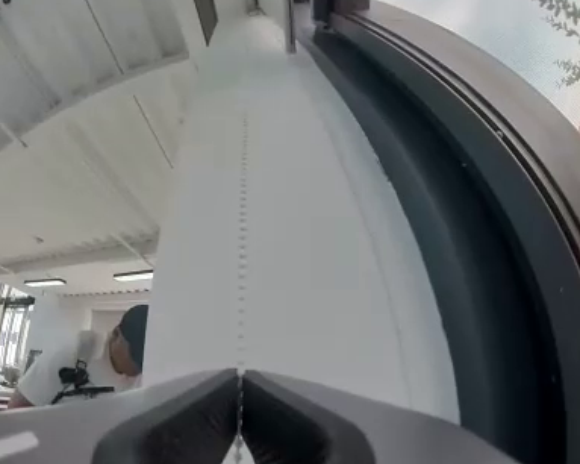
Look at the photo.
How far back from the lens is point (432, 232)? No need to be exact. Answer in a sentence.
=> Point (432, 232) lies at roughly 18 centimeters from the camera.
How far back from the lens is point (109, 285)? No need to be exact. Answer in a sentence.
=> Point (109, 285) lies at roughly 301 centimeters from the camera.
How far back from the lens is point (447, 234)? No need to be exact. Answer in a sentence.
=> Point (447, 234) lies at roughly 16 centimeters from the camera.
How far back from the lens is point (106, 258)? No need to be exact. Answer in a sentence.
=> Point (106, 258) lies at roughly 244 centimeters from the camera.
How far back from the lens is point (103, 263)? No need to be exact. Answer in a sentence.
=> Point (103, 263) lies at roughly 245 centimeters from the camera.
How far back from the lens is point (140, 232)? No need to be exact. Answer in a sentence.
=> Point (140, 232) lies at roughly 241 centimeters from the camera.
